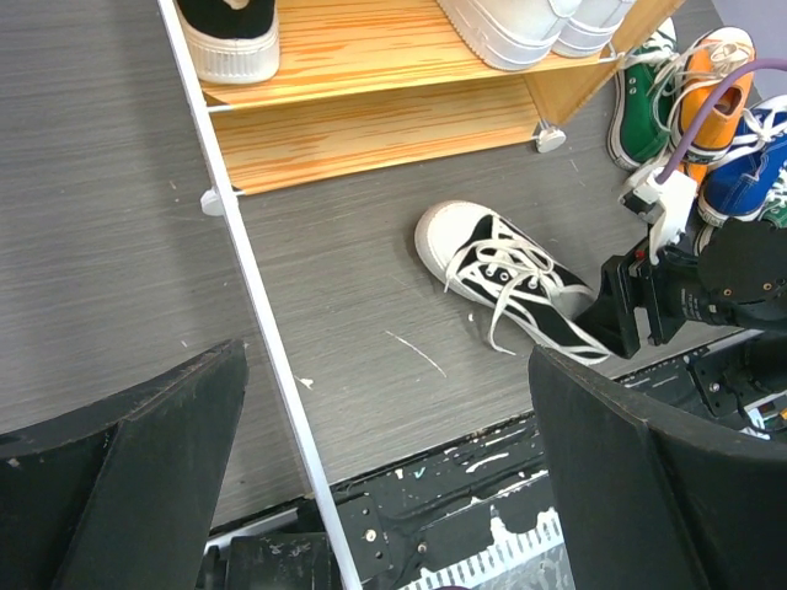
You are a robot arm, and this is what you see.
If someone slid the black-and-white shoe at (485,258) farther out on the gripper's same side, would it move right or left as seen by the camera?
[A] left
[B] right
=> B
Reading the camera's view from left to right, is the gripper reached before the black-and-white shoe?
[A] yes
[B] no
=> A
